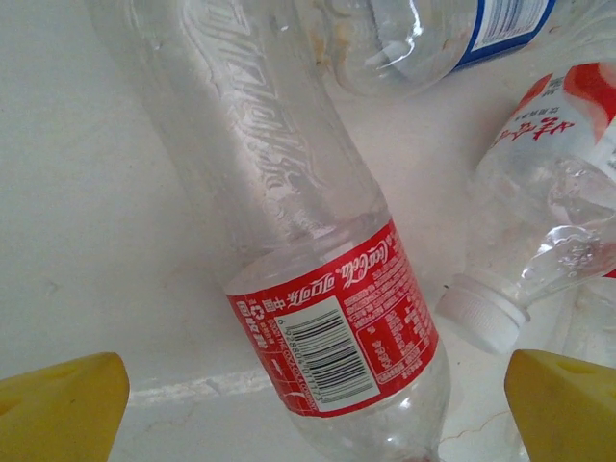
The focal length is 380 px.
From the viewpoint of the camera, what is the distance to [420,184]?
0.18 m

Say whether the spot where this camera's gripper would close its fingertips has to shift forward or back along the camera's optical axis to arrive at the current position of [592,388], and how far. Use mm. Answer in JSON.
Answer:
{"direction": "back", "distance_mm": 24}

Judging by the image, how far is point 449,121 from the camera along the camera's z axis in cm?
18.2

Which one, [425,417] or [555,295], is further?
[555,295]

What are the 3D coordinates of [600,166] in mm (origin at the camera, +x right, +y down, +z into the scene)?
(105, -23, 135)

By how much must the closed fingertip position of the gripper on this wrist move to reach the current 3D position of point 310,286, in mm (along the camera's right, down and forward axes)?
(-1, -19, 11)

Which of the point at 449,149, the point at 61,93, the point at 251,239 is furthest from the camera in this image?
the point at 449,149

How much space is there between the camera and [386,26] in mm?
117

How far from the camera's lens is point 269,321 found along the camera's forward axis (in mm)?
109

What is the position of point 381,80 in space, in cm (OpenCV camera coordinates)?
(2.4, -5.0, 12.6)

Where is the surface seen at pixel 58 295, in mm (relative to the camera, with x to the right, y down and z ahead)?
(-92, 24, 138)

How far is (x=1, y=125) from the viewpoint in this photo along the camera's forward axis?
13.1cm

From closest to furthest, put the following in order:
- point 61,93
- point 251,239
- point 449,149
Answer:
point 251,239 < point 61,93 < point 449,149

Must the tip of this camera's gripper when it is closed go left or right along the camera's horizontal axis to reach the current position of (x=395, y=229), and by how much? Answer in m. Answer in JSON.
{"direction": "right", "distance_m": 0.026}

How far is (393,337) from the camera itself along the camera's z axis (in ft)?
0.36

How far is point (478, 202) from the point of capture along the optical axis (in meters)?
0.17

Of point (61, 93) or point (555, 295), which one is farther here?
point (555, 295)

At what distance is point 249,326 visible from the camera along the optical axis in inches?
4.51

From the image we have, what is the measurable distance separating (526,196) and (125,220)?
0.505ft

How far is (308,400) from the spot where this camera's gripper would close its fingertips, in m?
0.03

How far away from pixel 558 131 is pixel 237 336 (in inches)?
5.95

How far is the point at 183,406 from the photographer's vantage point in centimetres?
15.3

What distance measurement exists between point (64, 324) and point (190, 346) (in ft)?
0.15

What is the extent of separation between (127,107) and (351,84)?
0.276ft

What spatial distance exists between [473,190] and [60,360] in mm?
194

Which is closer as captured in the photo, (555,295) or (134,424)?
(134,424)
